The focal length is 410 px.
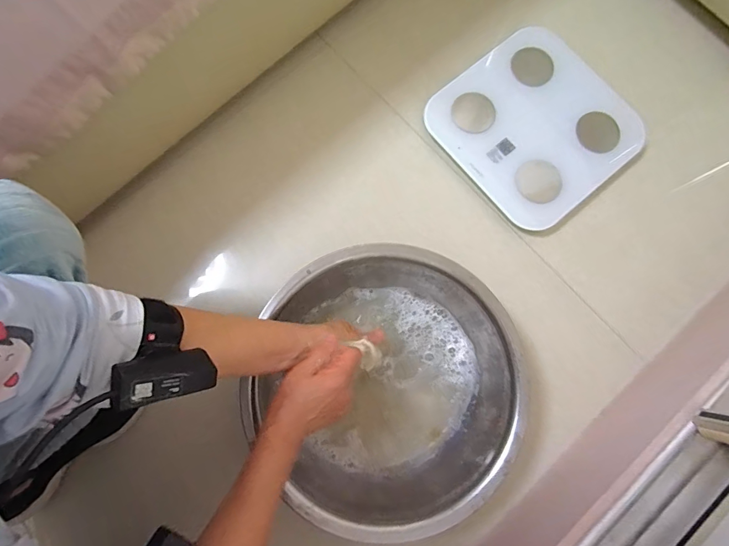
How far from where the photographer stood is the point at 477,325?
0.577 m

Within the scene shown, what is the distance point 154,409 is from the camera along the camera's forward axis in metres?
0.650

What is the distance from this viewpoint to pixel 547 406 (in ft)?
1.937

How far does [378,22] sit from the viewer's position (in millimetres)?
727

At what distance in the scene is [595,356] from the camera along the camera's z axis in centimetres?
59.4

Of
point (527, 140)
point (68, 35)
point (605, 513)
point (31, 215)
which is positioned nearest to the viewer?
point (31, 215)

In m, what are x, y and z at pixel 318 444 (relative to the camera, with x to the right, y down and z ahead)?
(-0.063, 0.237, 0.568)

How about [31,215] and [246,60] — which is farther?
[246,60]

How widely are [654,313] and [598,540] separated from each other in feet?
1.081

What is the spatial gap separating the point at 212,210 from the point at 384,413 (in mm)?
406

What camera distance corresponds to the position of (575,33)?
0.775m

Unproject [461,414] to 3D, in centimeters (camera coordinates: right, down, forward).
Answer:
(13.6, 19.8, 57.6)

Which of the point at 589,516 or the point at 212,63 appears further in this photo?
the point at 212,63

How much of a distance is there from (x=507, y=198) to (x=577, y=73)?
24.8cm

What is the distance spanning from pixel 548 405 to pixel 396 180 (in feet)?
1.325

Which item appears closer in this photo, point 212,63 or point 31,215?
point 31,215

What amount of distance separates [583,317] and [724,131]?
1.416 feet

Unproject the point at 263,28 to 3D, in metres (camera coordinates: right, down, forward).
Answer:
(-0.137, -0.332, 0.559)

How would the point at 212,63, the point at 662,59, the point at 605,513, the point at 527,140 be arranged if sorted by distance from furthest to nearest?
the point at 662,59 → the point at 527,140 → the point at 212,63 → the point at 605,513

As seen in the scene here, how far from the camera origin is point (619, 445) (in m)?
0.510

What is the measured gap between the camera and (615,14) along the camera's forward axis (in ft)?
2.517

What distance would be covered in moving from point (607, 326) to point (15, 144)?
0.765m

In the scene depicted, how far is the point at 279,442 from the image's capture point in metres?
0.399
